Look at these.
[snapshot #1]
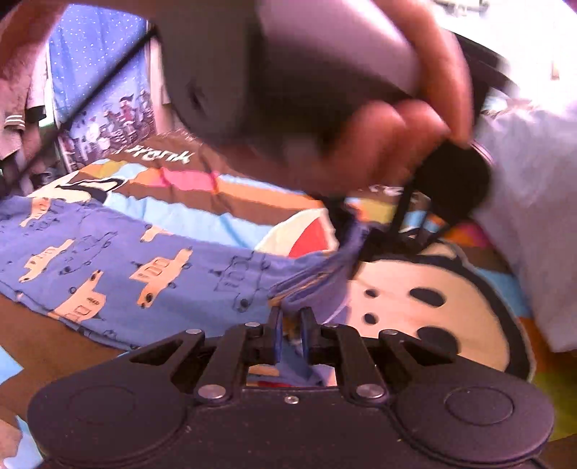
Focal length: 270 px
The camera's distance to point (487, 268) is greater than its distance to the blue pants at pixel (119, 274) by nine centimetres.
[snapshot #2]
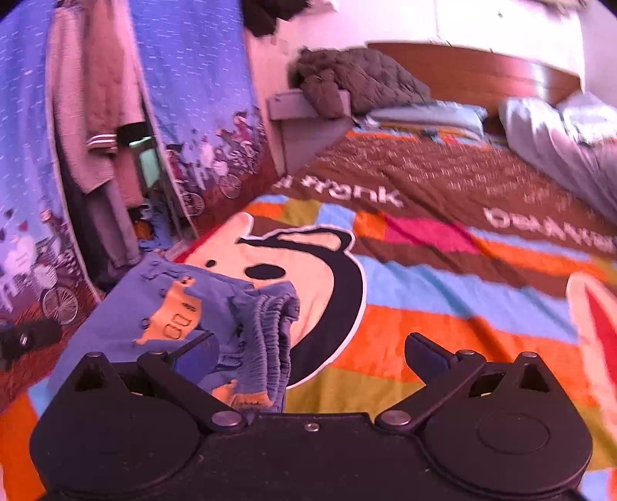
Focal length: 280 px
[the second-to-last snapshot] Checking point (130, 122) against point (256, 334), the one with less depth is point (256, 334).
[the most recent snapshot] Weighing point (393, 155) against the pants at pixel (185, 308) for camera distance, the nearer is the pants at pixel (185, 308).
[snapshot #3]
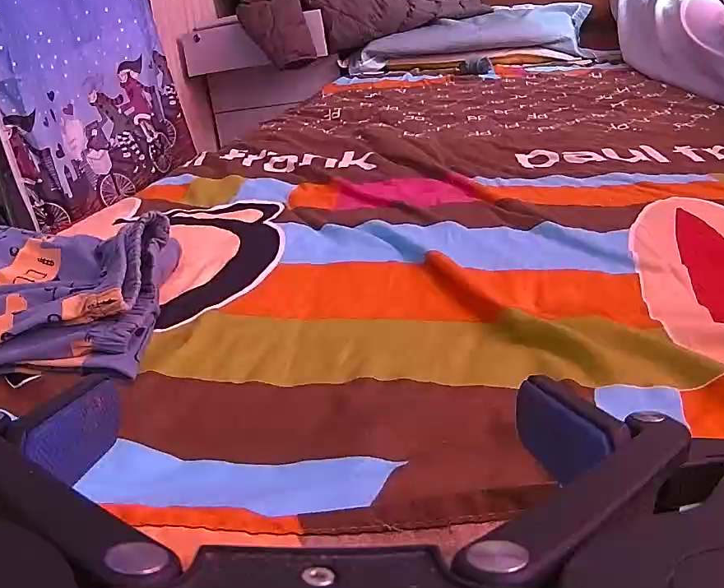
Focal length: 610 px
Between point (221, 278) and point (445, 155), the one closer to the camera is point (221, 278).
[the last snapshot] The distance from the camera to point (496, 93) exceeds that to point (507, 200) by fifty-nine centimetres.
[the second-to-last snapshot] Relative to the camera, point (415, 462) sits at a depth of four centimetres.
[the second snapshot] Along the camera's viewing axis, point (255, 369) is eighteen centimetres out.
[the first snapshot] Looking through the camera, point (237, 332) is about nine centimetres away.
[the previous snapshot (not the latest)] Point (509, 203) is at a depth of fifty-one centimetres.
